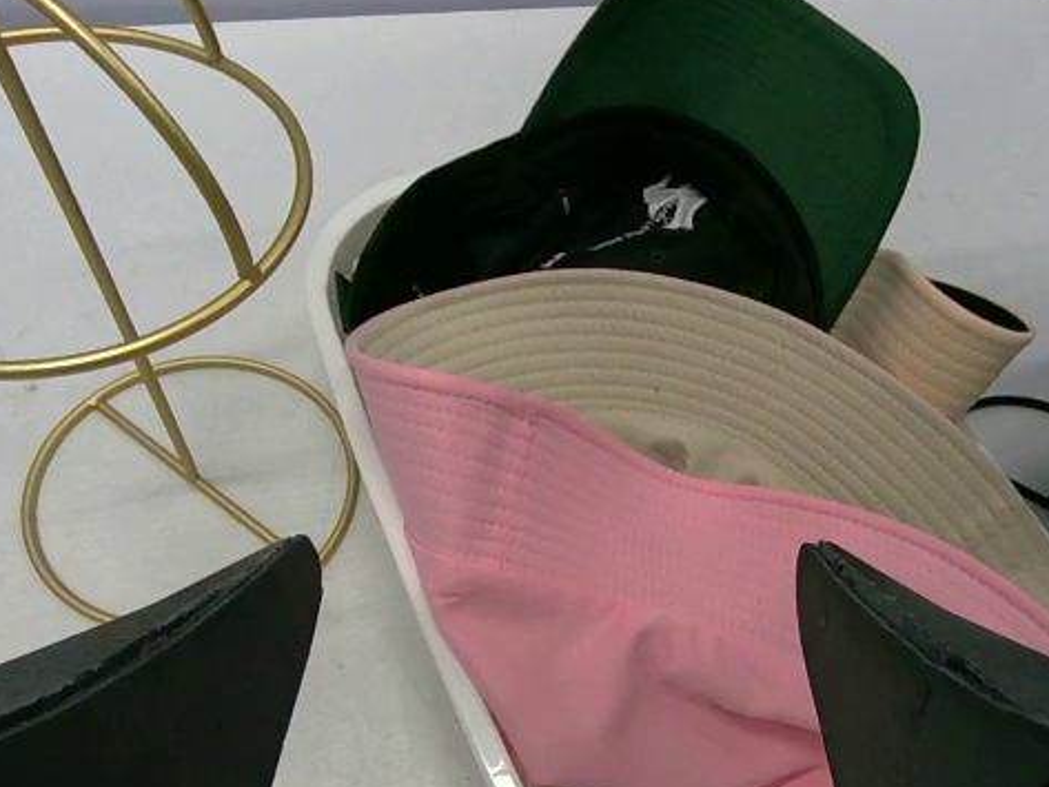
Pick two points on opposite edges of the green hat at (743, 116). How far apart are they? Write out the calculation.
Actual size ≈ 15.4 cm
Edges: (592, 17), (892, 215)
Apparent size = √((892 - 592)² + (215 - 17)²) = 359 px
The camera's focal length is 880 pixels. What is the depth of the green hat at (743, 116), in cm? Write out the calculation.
Distance = focal length × actual size / apparent size = 880 × 15.4 / 359 = 37.7 cm
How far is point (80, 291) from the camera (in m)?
0.447
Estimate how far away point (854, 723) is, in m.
0.118
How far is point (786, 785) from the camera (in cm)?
31.1
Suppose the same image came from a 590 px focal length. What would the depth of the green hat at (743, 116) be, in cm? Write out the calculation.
Distance = focal length × actual size / apparent size = 590 × 15.4 / 359 = 25.3 cm
